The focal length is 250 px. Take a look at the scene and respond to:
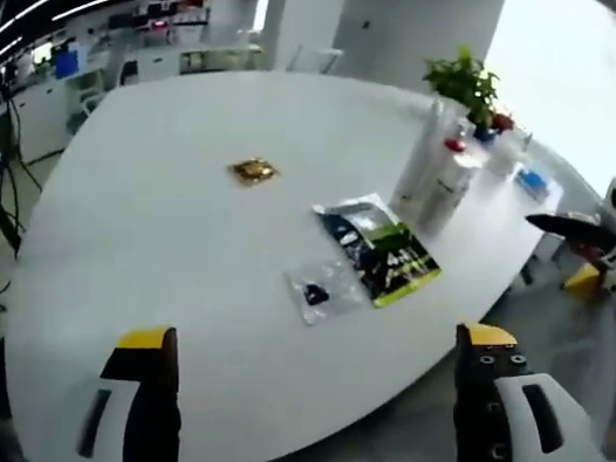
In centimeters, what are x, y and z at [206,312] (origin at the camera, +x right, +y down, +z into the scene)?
(-9.5, 7.8, 21.0)

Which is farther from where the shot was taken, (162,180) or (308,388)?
(162,180)

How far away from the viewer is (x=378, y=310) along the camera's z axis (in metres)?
0.246

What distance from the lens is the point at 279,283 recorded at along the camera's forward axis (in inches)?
9.82

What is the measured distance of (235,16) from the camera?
3492mm

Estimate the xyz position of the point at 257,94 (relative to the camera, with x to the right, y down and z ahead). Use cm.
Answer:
(-15.9, -42.5, 67.5)

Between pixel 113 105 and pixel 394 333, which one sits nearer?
pixel 394 333

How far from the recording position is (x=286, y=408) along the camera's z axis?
16.4cm

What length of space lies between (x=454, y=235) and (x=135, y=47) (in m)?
4.343

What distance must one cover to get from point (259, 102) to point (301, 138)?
9.86 inches

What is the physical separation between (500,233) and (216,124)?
2.139 feet

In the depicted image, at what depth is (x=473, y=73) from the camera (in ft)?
2.329

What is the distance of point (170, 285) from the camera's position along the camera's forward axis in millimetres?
220

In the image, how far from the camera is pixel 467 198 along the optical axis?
0.463m

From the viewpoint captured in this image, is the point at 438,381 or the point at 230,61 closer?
the point at 438,381

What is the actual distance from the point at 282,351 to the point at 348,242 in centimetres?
15.5

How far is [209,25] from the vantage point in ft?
6.310

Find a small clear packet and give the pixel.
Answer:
[320,290]
